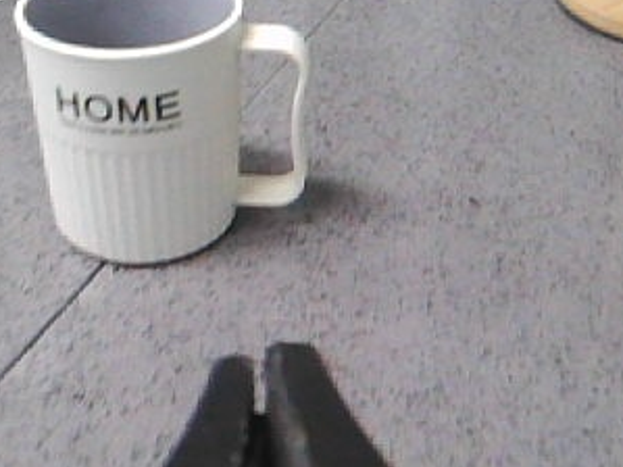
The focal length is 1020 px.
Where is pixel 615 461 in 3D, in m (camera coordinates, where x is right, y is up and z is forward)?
(0.094, -0.070, 0.334)

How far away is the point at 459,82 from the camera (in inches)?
20.62

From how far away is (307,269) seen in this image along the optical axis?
1.321 ft

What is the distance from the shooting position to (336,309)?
15.15 inches

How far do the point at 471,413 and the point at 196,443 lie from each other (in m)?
0.265

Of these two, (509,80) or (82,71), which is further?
(509,80)

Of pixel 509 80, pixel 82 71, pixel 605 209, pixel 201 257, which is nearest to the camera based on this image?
pixel 82 71

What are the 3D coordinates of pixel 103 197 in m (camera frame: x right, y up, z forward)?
(-0.077, 0.013, 0.377)

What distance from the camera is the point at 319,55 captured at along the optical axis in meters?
0.544

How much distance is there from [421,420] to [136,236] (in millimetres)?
126

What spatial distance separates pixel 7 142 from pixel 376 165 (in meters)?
0.171

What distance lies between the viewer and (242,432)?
95mm

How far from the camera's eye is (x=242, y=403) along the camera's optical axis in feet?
0.332

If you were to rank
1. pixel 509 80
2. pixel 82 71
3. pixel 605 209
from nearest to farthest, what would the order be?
pixel 82 71, pixel 605 209, pixel 509 80

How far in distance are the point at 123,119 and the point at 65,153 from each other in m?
0.033

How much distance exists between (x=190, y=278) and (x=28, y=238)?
0.072 metres

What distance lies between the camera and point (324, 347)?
36.9 centimetres

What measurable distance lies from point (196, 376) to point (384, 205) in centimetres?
12.4

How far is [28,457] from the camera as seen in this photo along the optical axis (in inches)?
12.88

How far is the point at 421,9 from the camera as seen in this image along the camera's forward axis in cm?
59.0

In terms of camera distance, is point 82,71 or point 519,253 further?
point 519,253

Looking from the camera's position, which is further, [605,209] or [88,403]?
[605,209]

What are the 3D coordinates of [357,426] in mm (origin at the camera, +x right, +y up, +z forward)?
(4, -18, 97)
